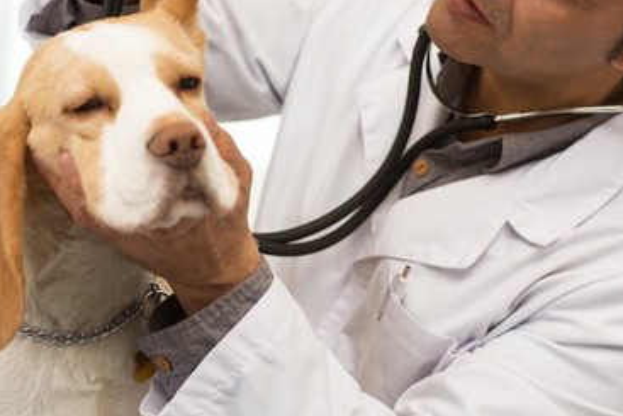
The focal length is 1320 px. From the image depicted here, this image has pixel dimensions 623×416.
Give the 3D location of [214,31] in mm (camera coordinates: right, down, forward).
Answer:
(-106, -192, 1432)

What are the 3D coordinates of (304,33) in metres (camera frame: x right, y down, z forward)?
(-0.01, -0.20, 1.51)

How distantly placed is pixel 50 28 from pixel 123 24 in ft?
1.00

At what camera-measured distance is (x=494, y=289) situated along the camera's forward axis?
1251 millimetres

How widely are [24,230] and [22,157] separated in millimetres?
94

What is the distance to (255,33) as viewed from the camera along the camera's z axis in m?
1.47

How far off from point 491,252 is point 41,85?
50 cm

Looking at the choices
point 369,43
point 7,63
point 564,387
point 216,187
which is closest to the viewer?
point 216,187

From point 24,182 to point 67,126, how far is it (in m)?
0.06

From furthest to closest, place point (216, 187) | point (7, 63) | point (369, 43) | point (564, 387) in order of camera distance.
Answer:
1. point (7, 63)
2. point (369, 43)
3. point (564, 387)
4. point (216, 187)

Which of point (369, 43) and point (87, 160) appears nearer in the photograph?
point (87, 160)

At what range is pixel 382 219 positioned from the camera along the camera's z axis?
1.32 metres

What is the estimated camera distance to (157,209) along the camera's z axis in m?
0.88

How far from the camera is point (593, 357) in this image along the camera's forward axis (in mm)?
1168

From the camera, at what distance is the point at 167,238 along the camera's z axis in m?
0.93

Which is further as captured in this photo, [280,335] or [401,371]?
[401,371]

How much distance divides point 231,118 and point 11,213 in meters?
0.66

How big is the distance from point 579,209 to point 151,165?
52 cm

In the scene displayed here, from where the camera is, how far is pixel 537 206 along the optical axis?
127 centimetres

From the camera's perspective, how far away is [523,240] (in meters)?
1.26

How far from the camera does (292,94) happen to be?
1481 mm

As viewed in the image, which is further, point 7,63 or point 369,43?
point 7,63

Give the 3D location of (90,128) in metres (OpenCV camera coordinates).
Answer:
(-0.16, -0.06, 0.94)
